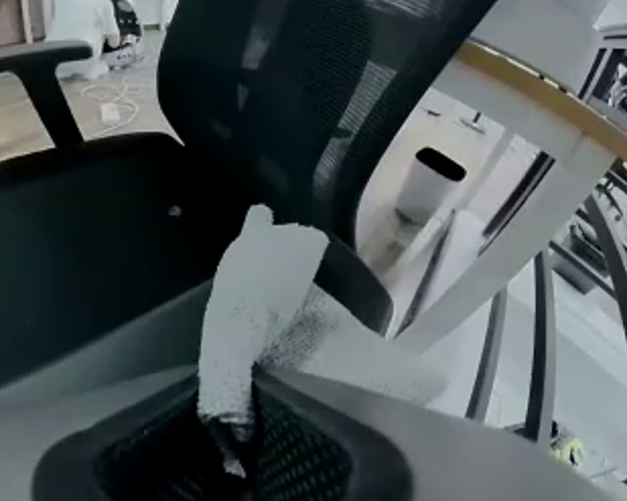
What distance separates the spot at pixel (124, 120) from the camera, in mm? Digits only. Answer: 1288
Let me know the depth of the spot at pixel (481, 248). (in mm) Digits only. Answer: 1278
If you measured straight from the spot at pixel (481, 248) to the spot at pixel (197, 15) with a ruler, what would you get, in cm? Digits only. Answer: 131.5
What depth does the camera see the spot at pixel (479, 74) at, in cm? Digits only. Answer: 32.9
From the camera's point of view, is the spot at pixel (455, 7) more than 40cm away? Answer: no
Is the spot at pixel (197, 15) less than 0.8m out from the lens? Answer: yes
